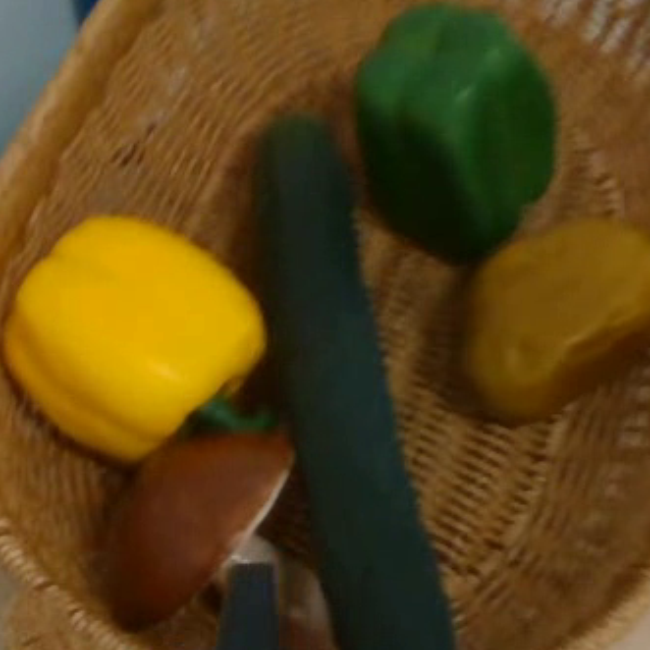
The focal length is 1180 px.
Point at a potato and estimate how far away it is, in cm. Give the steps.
Pixel: (566, 309)
Edge pixels: (515, 236), (607, 378)
Size in the image = sqrt((607 - 515)**2 + (378 - 236)**2) = 169 px
True size ~ 6.3 cm
Depth = focal length * true size / size in the image = 1180 * 6.3 / 169 = 44.0 cm
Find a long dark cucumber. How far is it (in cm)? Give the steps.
Pixel: (354, 460)
Edge pixels: (300, 467), (397, 444)
Size in the image = sqrt((397 - 300)**2 + (467 - 444)**2) = 100 px
True size ~ 3.2 cm
Depth = focal length * true size / size in the image = 1180 * 3.2 / 100 = 37.8 cm
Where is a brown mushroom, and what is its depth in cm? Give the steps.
Pixel: (187, 517)
Edge pixels: (108, 599), (254, 435)
Size in the image = sqrt((254 - 108)**2 + (599 - 435)**2) = 220 px
True size ~ 7.0 cm
Depth = focal length * true size / size in the image = 1180 * 7.0 / 220 = 37.5 cm
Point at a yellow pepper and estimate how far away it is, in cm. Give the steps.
Pixel: (124, 330)
Edge pixels: (46, 414), (207, 253)
Size in the image = sqrt((207 - 46)**2 + (414 - 253)**2) = 228 px
True size ~ 7.8 cm
Depth = focal length * true size / size in the image = 1180 * 7.8 / 228 = 40.4 cm
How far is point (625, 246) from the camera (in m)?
0.435
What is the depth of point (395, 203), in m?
0.478
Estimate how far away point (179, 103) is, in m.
0.497
